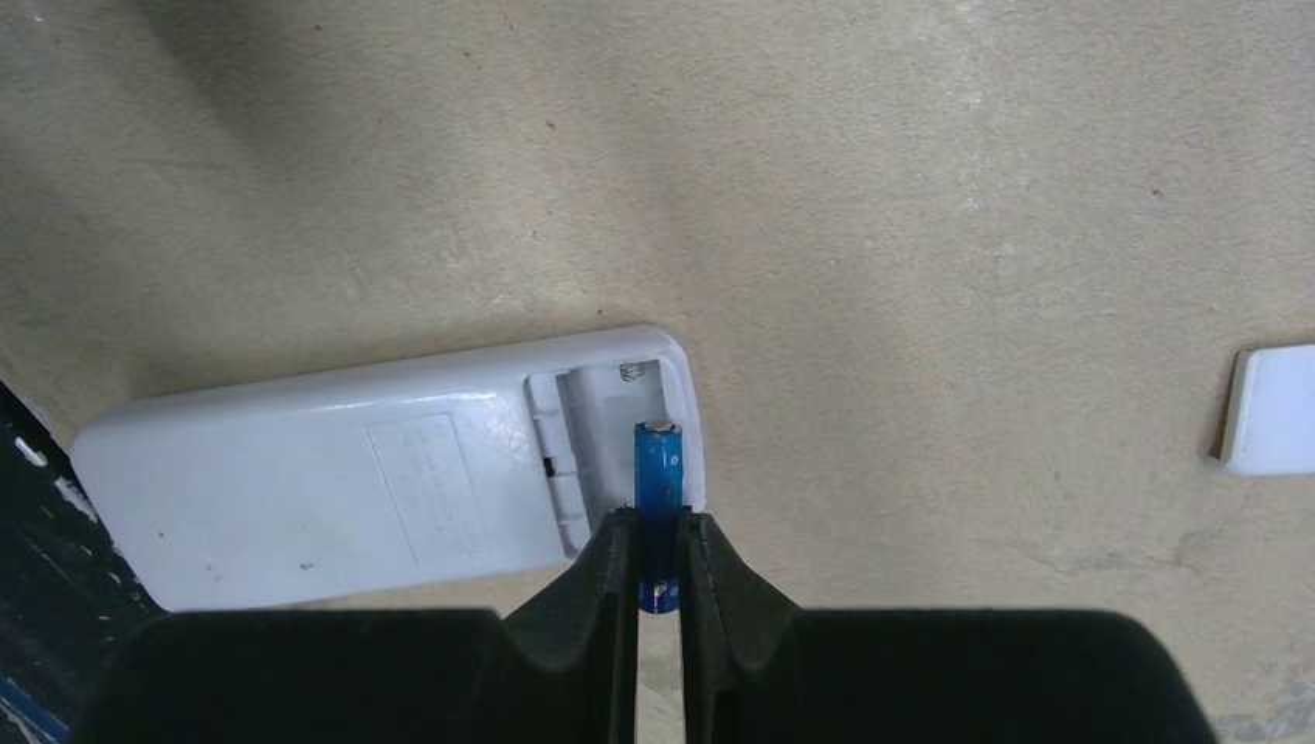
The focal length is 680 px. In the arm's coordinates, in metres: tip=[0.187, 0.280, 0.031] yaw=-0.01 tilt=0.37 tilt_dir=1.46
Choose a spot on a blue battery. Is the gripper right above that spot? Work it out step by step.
Blue battery: pixel (659, 458)
Where the gripper would land: (658, 451)
Offset right in the image ≈ 0.000 m
Offset up in the image ≈ 0.012 m
Image right, in the arm's axes = (cos(yaw), sin(yaw)) = (cos(-0.01), sin(-0.01)) = (1.000, -0.010)
Image up, in the arm's axes = (-sin(yaw), cos(yaw)) = (0.010, 1.000)
Move = offset right * image right + offset up * image up = 0.000 * (1.000, -0.010) + 0.012 * (0.010, 1.000) = (0.000, 0.012) m
Goal = tip + move = (0.187, 0.280) + (0.000, 0.012) = (0.187, 0.292) m
Length of the move = sqrt(0.000^2 + 0.012^2) = 0.012 m
Lined up (within 0.02 m)? 0.012 < 0.02, so yes
